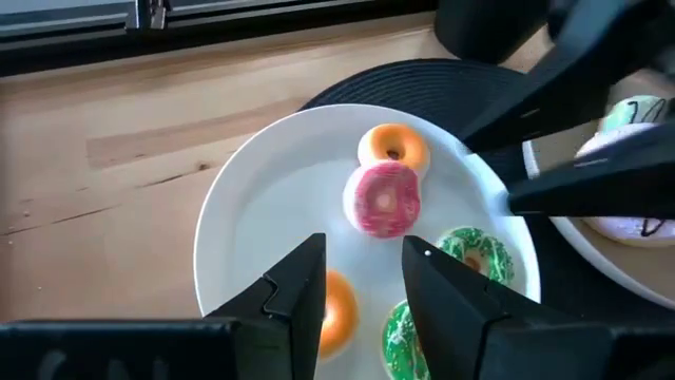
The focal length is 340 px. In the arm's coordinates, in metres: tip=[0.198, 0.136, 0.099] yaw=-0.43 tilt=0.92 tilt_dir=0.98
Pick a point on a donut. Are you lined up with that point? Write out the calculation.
Donut: at (392, 141)
Going straight down, the gripper lands at: (329, 310)
Offset right in the image ≈ 0.042 m
Offset up in the image ≈ 0.113 m
Image right, in the arm's axes = (cos(yaw), sin(yaw)) = (cos(-0.43), sin(-0.43)) = (0.909, -0.417)
Image up, in the arm's axes = (-sin(yaw), cos(yaw)) = (0.417, 0.909)
Move = offset right · image right + offset up · image up = 0.042 · (0.909, -0.417) + 0.113 · (0.417, 0.909) = (0.085, 0.085) m
New position = tip + move = (0.198, 0.136) + (0.085, 0.085) = (0.283, 0.221) m
Distance to move = √(0.085² + 0.085²) = 0.120 m
Lined up (within 0.02 m)? 0.120 ≥ 0.02, so no
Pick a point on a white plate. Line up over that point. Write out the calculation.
White plate: at (272, 202)
Going straight down, the gripper lands at: (329, 310)
Offset right in the image ≈ -0.035 m
Offset up in the image ≈ 0.070 m
Image right, in the arm's axes = (cos(yaw), sin(yaw)) = (cos(-0.43), sin(-0.43)) = (0.909, -0.417)
Image up, in the arm's axes = (-sin(yaw), cos(yaw)) = (0.417, 0.909)
Move = offset right · image right + offset up · image up = -0.035 · (0.909, -0.417) + 0.070 · (0.417, 0.909) = (-0.003, 0.078) m
New position = tip + move = (0.198, 0.136) + (-0.003, 0.078) = (0.195, 0.214) m
Distance to move = √((-0.003)² + 0.078²) = 0.078 m
Already lined up (within 0.02 m)? 0.078 ≥ 0.02, so no
